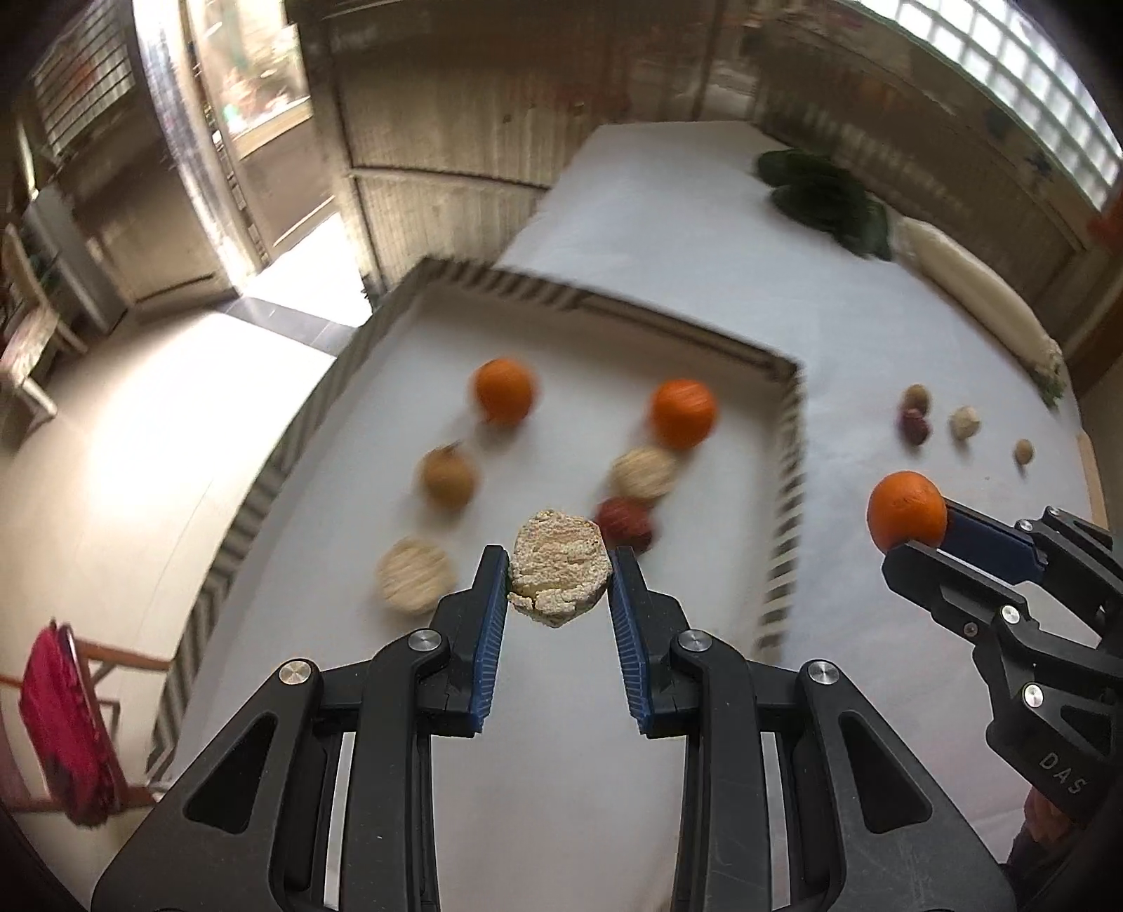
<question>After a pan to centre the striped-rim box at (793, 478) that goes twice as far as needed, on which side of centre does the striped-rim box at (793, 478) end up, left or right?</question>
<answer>Left</answer>
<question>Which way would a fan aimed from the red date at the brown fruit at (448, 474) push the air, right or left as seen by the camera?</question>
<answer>Left</answer>
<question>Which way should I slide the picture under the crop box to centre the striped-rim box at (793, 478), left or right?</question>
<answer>Left</answer>
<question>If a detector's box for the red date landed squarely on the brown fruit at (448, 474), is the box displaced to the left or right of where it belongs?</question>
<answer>Left</answer>
